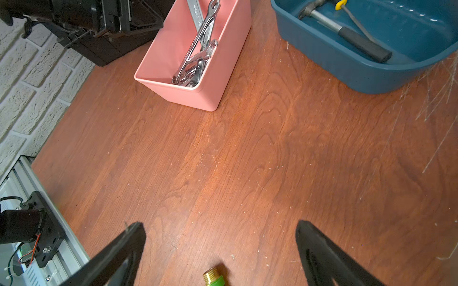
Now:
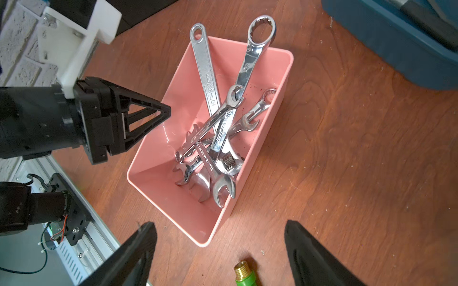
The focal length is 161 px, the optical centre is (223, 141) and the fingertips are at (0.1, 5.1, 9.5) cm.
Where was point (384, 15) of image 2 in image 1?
[321, 38]
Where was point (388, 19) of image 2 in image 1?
[324, 40]
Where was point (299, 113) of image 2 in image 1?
[264, 120]
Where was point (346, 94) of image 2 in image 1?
[302, 102]
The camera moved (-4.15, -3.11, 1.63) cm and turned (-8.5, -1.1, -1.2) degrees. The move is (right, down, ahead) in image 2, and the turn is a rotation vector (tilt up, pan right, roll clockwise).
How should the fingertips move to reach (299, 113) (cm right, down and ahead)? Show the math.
Match in image 1: (264, 120)
Lens distortion: small
Corrected for the turn = (264, 120) rotated by (8.5, 1.1, 1.2) degrees = (269, 96)
Shift in x = 269 − 299 = -30 px
Pixels from centre = 269 − 223 = 46 px
Depth = (focal length × move right − pixels from centre × move ahead) ÷ shift = (161 × (-4.15) − 46 × 1.63) ÷ (-30) = (-668.15 − 74.98) ÷ (-30) = -743.13 ÷ (-30) = 24.8 cm
Right of the camera ≈ 11.8 cm
Down from the camera ≈ -4.0 cm
Offset = (right, down, depth) − fingertips = (11.8, -4.0, 24.8) − (0.1, 5.1, 9.5) = (11.7, -9.1, 15.3) cm
Would closing now pinch that exact spot? no
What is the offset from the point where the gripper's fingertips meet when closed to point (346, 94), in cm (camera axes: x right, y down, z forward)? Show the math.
Match in image 1: (302, 102)
Lens distortion: small
Corrected for the turn = (302, 102) rotated by (8.5, 1.1, 1.2) degrees = (311, 77)
Shift in x = 311 − 346 = -35 px
Pixels from centre = 311 − 223 = 88 px
Depth = (focal length × move right − pixels from centre × move ahead) ÷ shift = (161 × (-4.15) − 88 × 1.63) ÷ (-35) = (-668.15 − 143.44) ÷ (-35) = -811.59 ÷ (-35) = 23.2 cm
Right of the camera ≈ 17.8 cm
Down from the camera ≈ -6.3 cm
Offset = (right, down, depth) − fingertips = (17.8, -6.3, 23.2) − (0.1, 5.1, 9.5) = (17.7, -11.4, 13.7) cm
Would closing now pinch that exact spot? no
